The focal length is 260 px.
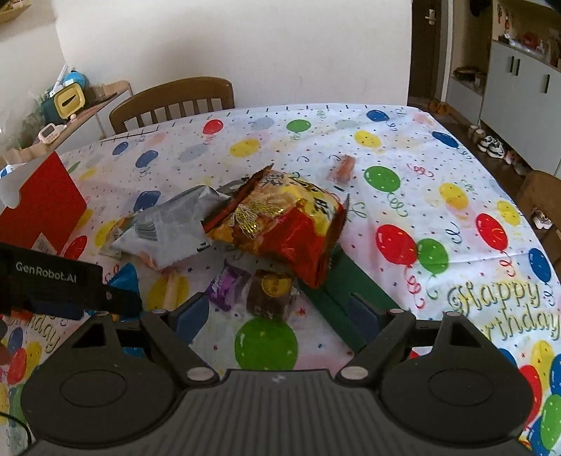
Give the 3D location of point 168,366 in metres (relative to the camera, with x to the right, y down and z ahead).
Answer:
(-0.029, 0.036, 0.060)

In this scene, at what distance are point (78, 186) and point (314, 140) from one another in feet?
1.392

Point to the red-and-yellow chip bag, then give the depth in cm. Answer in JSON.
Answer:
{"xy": [281, 225], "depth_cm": 17.8}

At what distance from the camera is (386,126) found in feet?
1.220

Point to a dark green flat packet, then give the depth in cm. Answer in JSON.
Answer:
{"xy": [337, 291], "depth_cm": 18.5}

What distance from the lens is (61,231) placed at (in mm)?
269

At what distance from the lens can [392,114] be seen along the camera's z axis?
395 mm

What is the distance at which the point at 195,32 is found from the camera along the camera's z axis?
79.5 centimetres

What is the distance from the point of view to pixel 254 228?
0.174m

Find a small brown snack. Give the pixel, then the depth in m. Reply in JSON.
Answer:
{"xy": [270, 291], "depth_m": 0.176}

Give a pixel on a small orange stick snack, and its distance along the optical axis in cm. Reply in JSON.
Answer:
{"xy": [342, 168], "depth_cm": 29.2}

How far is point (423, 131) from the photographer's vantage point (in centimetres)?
35.7

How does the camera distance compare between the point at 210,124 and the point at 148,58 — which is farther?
the point at 148,58

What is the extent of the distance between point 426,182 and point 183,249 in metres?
0.273

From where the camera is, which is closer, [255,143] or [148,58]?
[255,143]

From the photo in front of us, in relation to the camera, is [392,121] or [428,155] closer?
[428,155]

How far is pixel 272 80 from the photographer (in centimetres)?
97.5

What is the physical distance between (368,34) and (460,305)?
3.592 ft

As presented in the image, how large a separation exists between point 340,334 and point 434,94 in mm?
3055

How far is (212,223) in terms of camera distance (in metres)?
0.177

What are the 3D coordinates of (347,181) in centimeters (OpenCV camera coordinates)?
(7.9, -5.9, 28.5)
